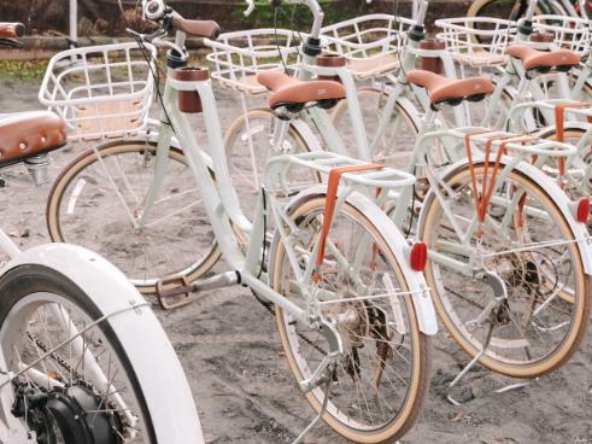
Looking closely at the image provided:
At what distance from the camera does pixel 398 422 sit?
2349 mm

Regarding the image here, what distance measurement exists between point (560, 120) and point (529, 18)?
0.66 metres

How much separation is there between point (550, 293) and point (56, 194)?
5.95ft

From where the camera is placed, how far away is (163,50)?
10.7ft

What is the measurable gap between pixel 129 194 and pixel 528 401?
1.87 m

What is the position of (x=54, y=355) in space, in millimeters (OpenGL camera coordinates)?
(-487, -265, -1774)

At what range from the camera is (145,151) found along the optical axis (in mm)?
3129

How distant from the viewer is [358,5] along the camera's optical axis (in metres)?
8.15

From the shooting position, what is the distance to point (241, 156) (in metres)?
4.78

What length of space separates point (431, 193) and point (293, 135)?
0.65 m

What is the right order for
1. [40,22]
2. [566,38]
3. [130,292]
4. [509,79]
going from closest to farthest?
[130,292]
[509,79]
[566,38]
[40,22]

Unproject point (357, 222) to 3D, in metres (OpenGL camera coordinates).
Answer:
(0.16, 0.00, -2.30)

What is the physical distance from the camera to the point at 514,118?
3428mm

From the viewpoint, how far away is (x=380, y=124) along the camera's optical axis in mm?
3497

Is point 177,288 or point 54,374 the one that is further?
point 177,288

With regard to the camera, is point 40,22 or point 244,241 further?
point 40,22

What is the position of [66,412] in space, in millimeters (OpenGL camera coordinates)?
(-442, -361, -1706)

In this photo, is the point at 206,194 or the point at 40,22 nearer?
the point at 206,194

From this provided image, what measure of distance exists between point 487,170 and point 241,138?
123 cm

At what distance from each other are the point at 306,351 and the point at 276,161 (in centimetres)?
64

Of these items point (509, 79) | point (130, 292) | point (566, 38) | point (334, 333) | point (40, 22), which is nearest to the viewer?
point (130, 292)

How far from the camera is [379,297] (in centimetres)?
224

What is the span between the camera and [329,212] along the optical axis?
89.2 inches
